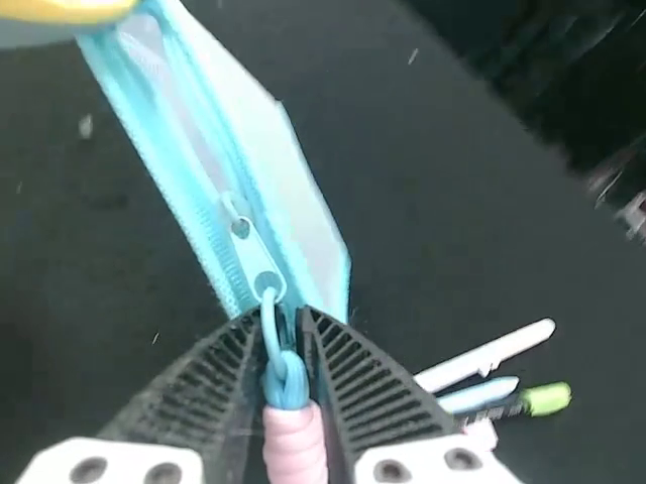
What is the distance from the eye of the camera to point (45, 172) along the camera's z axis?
10.76 inches

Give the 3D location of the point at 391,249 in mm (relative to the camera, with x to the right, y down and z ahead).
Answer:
(42, 5, 328)

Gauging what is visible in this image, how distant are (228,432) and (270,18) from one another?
366 mm

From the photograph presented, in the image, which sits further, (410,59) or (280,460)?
(410,59)

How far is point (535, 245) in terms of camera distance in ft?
1.22

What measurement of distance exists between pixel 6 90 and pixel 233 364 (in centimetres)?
28.3

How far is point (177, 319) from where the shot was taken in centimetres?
26.5

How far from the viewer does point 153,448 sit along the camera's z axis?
0.08 m

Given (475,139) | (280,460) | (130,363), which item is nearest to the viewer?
(280,460)

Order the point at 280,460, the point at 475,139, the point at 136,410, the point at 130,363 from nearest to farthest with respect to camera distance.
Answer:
the point at 136,410
the point at 280,460
the point at 130,363
the point at 475,139

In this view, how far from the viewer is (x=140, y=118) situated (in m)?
0.13

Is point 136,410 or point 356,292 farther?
point 356,292

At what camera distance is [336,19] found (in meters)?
0.40

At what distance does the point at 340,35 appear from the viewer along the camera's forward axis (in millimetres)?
397

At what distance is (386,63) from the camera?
0.40m

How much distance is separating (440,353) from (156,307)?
185 mm

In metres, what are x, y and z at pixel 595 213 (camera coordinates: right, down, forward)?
(0.234, -0.026, 0.408)

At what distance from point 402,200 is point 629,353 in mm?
217

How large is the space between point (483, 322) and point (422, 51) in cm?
25.2

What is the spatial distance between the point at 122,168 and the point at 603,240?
387mm

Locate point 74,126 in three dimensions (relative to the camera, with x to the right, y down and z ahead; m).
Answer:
(-0.164, -0.074, 0.290)

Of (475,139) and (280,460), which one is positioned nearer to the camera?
(280,460)

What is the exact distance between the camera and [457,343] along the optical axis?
0.32m
